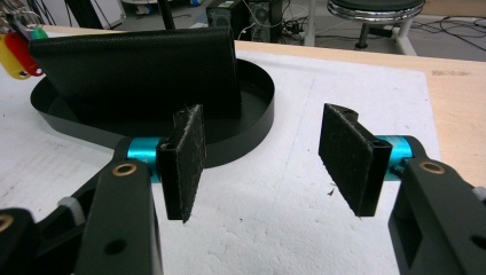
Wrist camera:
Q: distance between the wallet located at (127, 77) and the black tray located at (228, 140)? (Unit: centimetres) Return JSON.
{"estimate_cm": 12.0}
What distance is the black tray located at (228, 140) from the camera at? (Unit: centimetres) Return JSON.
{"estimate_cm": 20.5}
